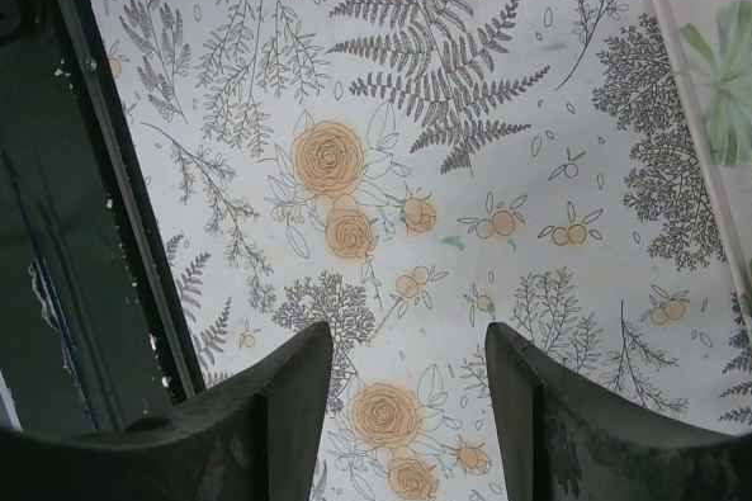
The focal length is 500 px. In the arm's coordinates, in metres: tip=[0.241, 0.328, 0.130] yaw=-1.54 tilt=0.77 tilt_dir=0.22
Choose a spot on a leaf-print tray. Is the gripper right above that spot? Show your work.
Leaf-print tray: at (733, 19)
Where the gripper would land: (447, 281)
Offset right in the picture ≈ 0.128 m
Offset up in the picture ≈ 0.120 m
Picture right, in the arm's axes = (cos(yaw), sin(yaw)) = (cos(-1.54), sin(-1.54)) = (0.031, -1.000)
Picture up, in the arm's axes = (-sin(yaw), cos(yaw)) = (1.000, 0.031)
Move = offset right × picture right + offset up × picture up = 0.128 × (0.031, -1.000) + 0.120 × (1.000, 0.031) = (0.124, -0.124) m
Goal = tip + move = (0.241, 0.328) + (0.124, -0.124) = (0.365, 0.204) m
Distance to move = √(0.124² + (-0.124)²) = 0.175 m
Lined up (within 0.02 m)? 0.175 ≥ 0.02, so no
